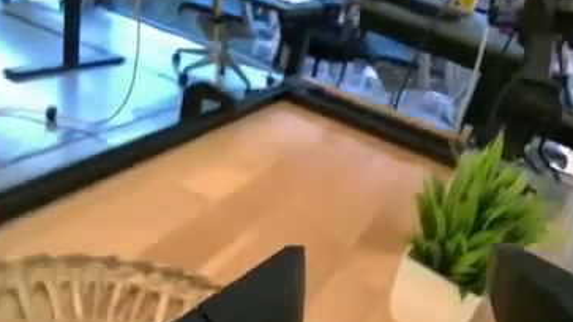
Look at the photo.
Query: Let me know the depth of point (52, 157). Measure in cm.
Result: 222.8
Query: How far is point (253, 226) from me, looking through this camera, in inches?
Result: 20.0
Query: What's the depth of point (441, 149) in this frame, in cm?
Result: 78.8
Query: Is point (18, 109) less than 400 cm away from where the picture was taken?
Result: yes
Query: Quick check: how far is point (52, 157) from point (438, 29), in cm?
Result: 175.8
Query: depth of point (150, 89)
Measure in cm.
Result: 315.2
